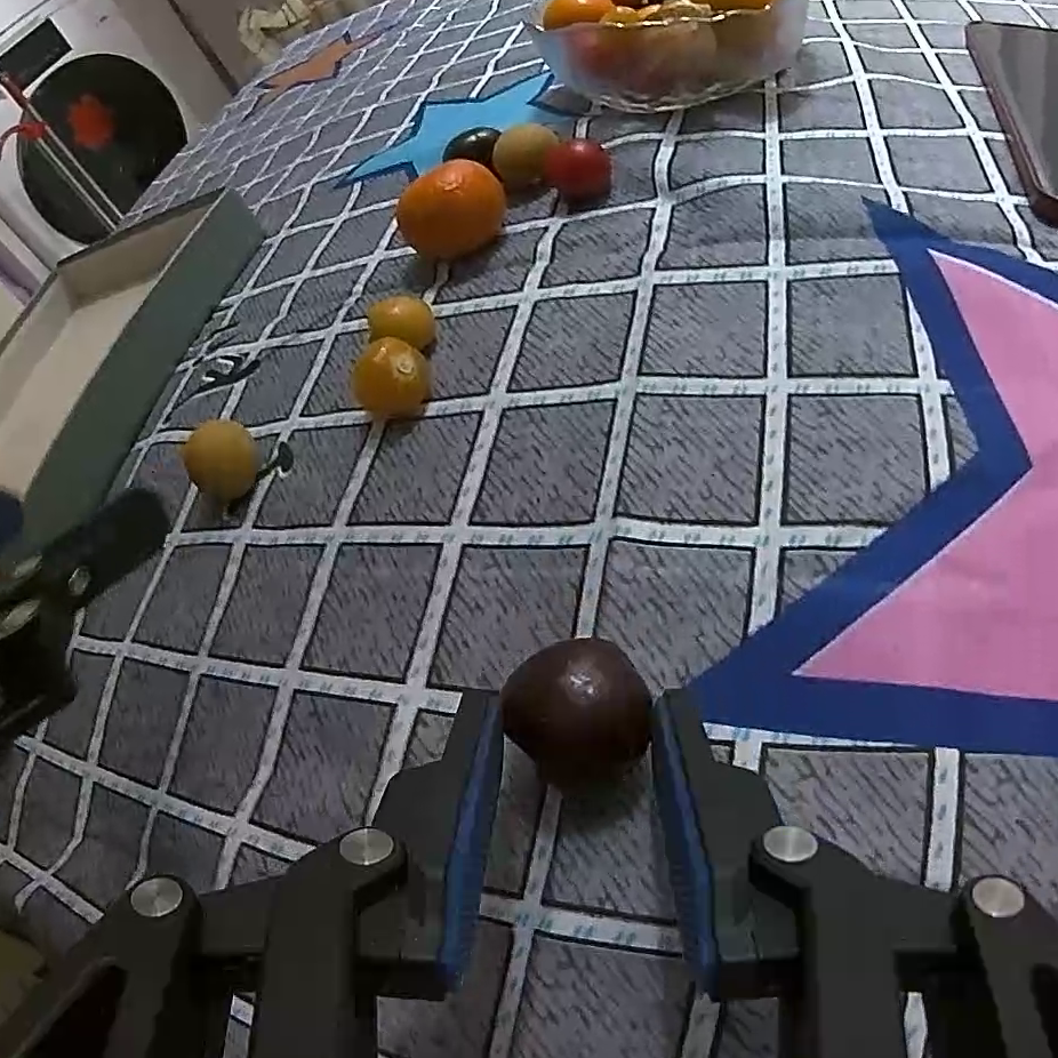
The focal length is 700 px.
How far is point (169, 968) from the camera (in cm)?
5.1
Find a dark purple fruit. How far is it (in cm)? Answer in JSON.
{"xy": [575, 703], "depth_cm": 11.9}
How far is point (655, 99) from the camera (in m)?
0.242
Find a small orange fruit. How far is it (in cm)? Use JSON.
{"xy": [454, 207], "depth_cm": 21.6}
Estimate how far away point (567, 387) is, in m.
0.190
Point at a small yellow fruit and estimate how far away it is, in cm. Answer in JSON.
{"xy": [403, 315], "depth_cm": 20.5}
